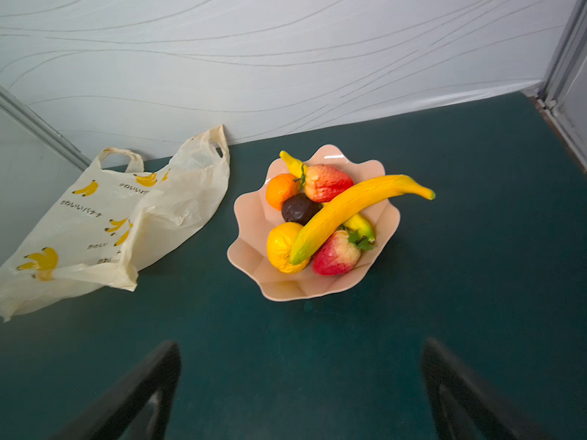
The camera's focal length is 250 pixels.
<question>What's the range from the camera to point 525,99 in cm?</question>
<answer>I'd say 43.0 cm.</answer>
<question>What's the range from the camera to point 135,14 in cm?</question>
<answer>I'd say 44.0 cm.</answer>
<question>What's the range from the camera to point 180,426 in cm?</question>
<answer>I'd say 31.8 cm.</answer>
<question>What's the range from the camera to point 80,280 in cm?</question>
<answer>I'd say 43.3 cm.</answer>
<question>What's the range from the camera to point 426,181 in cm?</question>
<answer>I'd say 40.0 cm.</answer>
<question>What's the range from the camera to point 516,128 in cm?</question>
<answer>I'd say 40.3 cm.</answer>
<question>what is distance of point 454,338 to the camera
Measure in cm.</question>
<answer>Its depth is about 28.0 cm.</answer>
